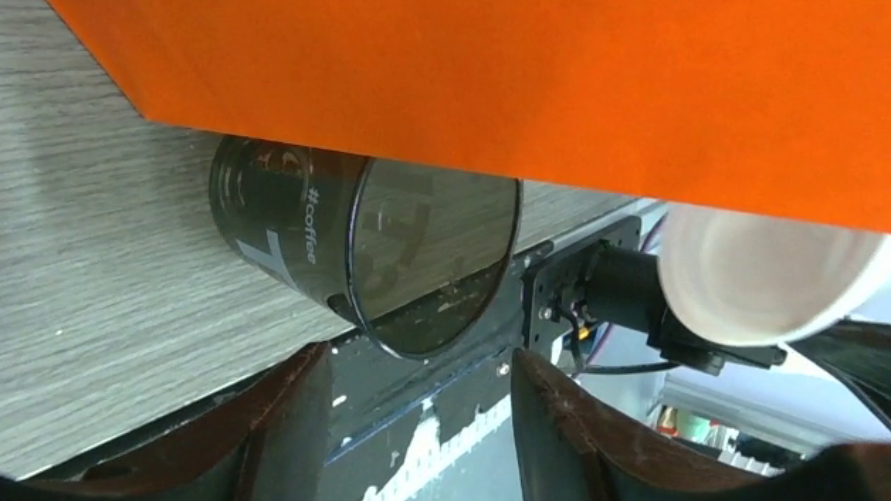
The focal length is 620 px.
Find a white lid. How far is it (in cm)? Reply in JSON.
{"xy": [766, 277], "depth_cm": 19.1}
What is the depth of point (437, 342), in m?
0.202
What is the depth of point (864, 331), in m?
0.180
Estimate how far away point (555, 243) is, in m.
0.468
